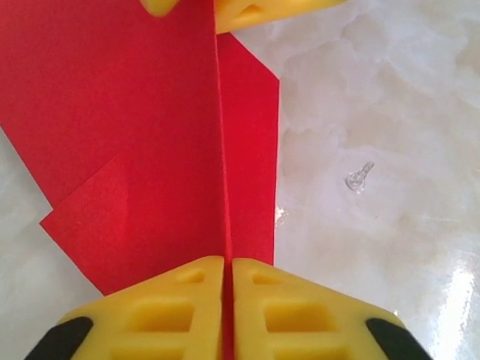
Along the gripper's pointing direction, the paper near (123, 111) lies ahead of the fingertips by 0.05m.
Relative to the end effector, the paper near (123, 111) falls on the left.
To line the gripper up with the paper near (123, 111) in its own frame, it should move 0.03m to the left and 0.02m up.
